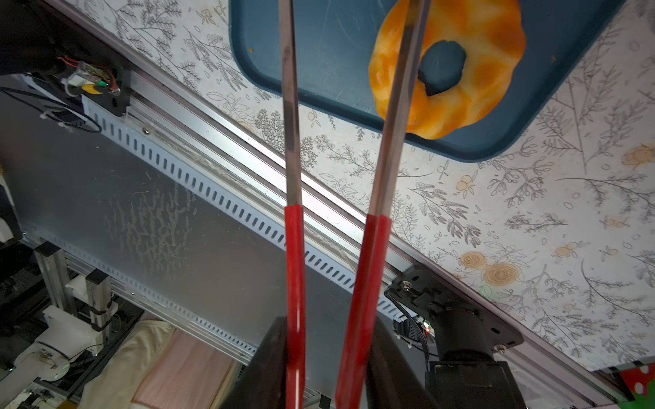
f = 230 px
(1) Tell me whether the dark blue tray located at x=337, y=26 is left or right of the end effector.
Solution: right
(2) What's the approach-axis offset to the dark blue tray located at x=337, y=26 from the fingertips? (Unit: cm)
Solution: 17.4 cm
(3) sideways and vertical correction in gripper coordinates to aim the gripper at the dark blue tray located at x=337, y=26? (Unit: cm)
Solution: right: 1.1 cm, up: 12.6 cm
